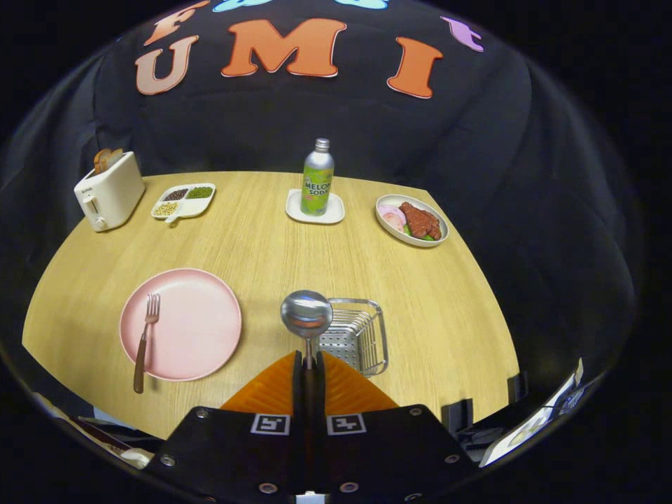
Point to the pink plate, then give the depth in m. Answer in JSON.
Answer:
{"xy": [192, 328], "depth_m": 0.262}

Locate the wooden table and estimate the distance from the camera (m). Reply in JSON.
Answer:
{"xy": [262, 245], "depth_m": 0.420}

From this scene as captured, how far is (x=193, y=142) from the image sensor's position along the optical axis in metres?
0.606

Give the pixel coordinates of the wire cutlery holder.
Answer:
(362, 336)

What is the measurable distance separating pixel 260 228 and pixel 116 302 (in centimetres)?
33.7

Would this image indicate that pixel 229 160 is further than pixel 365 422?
Yes

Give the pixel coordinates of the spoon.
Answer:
(307, 316)

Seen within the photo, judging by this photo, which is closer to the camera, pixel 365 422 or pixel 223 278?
pixel 365 422

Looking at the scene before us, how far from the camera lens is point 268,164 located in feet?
2.364

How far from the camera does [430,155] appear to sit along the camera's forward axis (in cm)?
71.0

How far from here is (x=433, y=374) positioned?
274 millimetres

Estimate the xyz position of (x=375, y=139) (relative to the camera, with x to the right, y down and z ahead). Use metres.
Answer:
(0.141, -0.425, 0.668)

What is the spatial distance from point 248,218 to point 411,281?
368mm

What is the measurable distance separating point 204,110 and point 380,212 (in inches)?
26.46

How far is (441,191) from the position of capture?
32.26 inches

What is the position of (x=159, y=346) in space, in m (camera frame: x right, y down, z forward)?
(-0.245, 0.152, 0.224)

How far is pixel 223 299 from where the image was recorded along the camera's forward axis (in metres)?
0.305

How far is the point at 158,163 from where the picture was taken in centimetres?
64.1

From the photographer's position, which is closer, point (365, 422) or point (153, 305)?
point (365, 422)

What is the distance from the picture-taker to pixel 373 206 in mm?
592

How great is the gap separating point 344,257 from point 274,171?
51.5 cm
